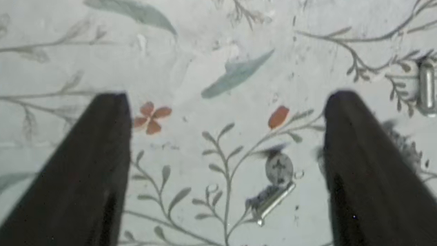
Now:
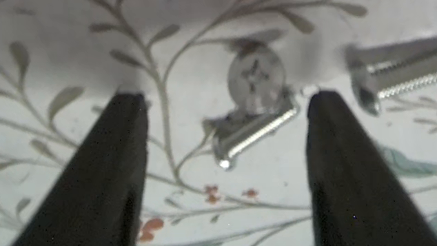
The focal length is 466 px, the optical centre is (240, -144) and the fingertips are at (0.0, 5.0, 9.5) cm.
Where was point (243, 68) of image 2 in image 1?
[272, 164]
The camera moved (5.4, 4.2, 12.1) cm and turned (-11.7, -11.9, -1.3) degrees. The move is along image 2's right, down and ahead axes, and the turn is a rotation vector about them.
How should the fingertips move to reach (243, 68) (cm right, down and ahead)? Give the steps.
Match in image 1: (272, 164)
Lens distortion: small
Corrected for the turn = (272, 164) rotated by (11.7, 11.9, 1.3) degrees = (358, 51)
Shift in x = 358 - 243 = 115 px
Pixels from centre = 358 - 240 = 118 px
Depth = (focal length × move right - pixels from centre × move ahead) / shift = (466 × 5.4 - 118 × 12.1) / 115 = (2516.4 - 1427.8) / 115 = 1088.6 / 115 = 9.5 cm
Right of the camera ≈ 0.1 cm
Down from the camera ≈ 4.0 cm
From the fingertips = (right, down, depth) - fingertips = (0.1, 4.0, 9.5) - (0.0, 5.0, 9.5) = (0.1, -1.0, 0.0) cm
If I closed now, would that point be between the fingertips? yes
